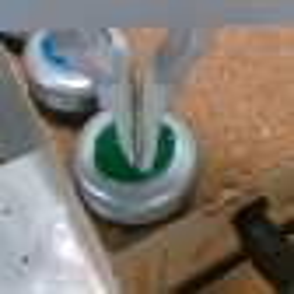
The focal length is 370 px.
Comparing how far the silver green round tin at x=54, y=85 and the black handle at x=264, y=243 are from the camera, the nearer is the silver green round tin.
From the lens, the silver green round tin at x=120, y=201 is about 7 in away.
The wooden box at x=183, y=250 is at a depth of 11 in.
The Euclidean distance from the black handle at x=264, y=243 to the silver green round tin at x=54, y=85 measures 7 in.
